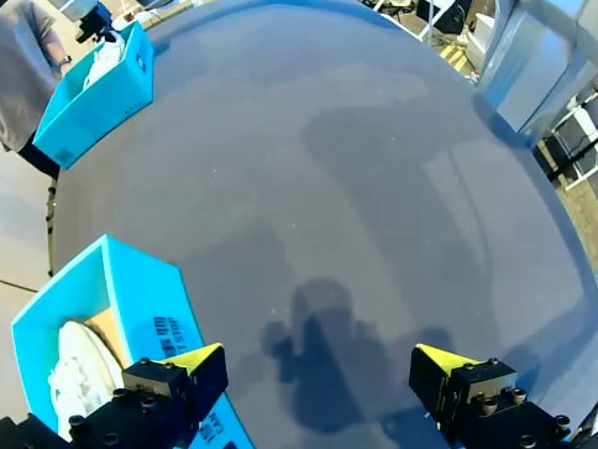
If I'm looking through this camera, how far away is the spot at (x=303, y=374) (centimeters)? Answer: 26.7
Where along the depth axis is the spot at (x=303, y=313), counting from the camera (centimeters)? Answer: 29.4
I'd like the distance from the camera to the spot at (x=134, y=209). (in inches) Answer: 14.9
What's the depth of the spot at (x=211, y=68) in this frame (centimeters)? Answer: 49.7
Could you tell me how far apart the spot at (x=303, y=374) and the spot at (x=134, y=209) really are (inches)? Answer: 14.4
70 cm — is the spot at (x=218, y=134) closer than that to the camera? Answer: Yes
